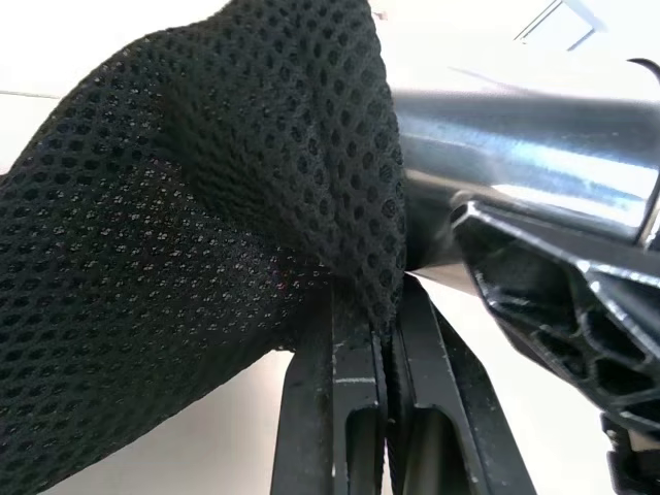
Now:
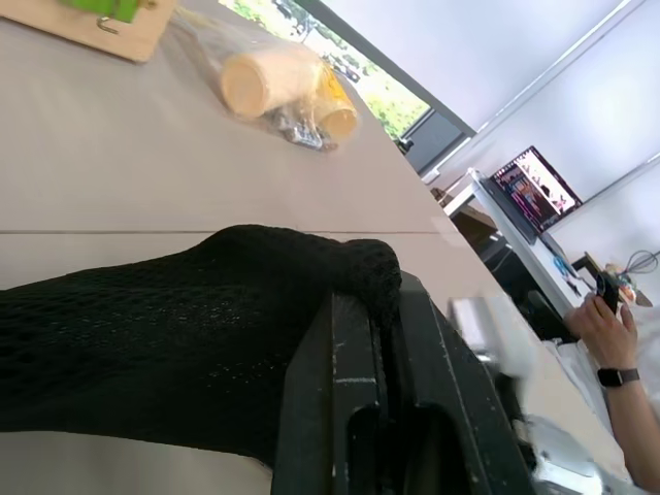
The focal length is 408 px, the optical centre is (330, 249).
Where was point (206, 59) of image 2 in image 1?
out of view
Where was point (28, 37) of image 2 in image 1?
out of view
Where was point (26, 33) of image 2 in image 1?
out of view
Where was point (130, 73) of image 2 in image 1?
out of view
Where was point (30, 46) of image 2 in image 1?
out of view
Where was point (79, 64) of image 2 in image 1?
out of view
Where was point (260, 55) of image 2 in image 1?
out of view
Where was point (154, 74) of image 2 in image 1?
out of view
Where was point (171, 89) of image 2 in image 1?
out of view
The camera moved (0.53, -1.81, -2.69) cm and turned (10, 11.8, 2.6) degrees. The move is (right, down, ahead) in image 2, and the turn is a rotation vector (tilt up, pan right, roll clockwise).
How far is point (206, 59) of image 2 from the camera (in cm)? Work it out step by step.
Same point in image 1: out of view, so can't triangulate
Depth by eye ≈ 34.9 cm
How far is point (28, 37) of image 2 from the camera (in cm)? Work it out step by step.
Same point in image 1: out of view, so can't triangulate
Depth by eye ≈ 23.7 cm
